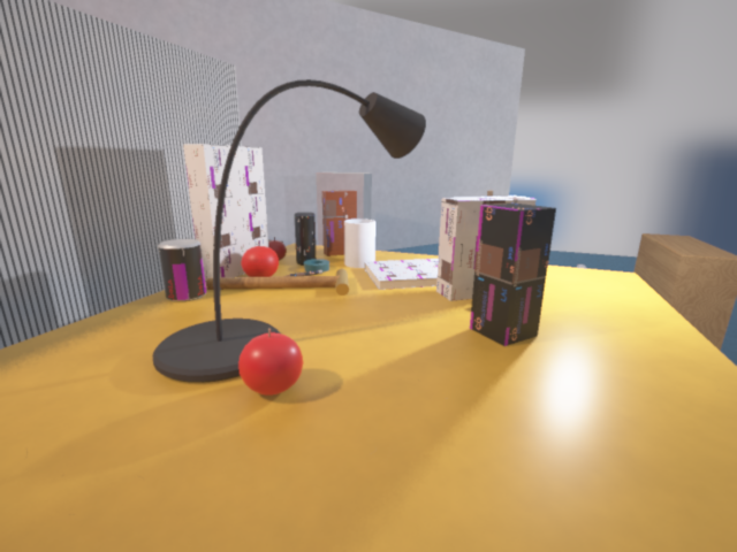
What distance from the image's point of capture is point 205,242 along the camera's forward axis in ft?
2.72

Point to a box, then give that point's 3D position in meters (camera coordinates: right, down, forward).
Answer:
(237,207), at (-0.298, -0.156, 0.873)

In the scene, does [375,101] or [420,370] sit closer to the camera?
[420,370]

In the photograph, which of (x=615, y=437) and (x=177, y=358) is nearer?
(x=615, y=437)

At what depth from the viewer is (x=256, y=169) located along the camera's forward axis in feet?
3.00

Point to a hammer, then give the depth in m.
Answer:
(286, 282), 0.803 m

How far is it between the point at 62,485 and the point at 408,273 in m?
0.67

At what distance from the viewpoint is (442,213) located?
0.75 meters

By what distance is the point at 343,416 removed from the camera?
0.41 m

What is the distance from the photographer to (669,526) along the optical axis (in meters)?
0.29

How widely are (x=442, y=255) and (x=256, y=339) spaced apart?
445 mm

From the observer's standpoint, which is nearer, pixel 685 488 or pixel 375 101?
pixel 685 488

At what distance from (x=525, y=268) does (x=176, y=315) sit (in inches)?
22.76

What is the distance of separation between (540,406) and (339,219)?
77.2 centimetres

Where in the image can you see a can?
[305, 237]

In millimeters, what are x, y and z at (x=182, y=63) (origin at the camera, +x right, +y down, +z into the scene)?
(-487, -557, 1004)

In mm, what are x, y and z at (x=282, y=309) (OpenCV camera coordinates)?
(-157, 62, 700)

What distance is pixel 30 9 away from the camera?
27.09 inches

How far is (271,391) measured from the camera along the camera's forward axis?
424mm

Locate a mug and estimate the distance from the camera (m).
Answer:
(359, 242), 0.961 m

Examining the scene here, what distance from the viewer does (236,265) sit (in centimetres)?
89.2
